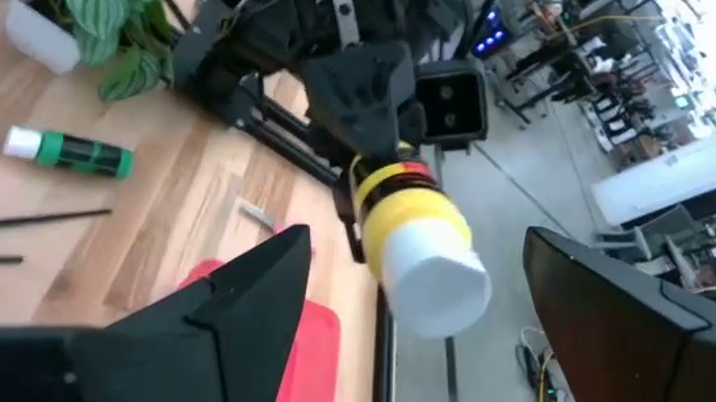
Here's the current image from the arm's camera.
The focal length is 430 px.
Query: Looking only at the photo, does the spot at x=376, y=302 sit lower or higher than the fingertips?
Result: The spot at x=376, y=302 is lower in the photo.
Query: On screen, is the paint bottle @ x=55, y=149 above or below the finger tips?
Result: The paint bottle @ x=55, y=149 appears above the finger tips in the camera image.
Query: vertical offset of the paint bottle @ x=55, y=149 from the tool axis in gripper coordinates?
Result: Move the gripper 6.4 cm down.
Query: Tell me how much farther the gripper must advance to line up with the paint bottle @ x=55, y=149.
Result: Looks like 27.6 cm.
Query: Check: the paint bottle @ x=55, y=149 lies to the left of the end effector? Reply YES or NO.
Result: YES
